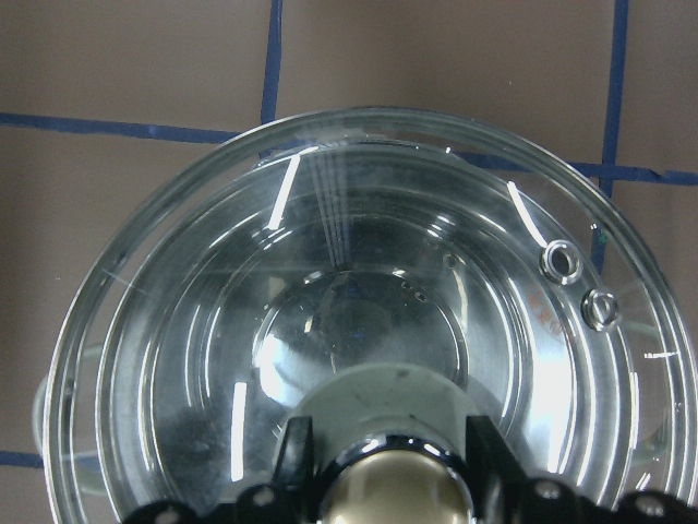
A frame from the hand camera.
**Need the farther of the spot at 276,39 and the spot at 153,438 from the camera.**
The spot at 276,39

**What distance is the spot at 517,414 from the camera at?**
Approximately 10.8 inches

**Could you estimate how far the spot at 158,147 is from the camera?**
Approximately 13.8 inches

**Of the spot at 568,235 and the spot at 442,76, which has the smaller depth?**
The spot at 568,235

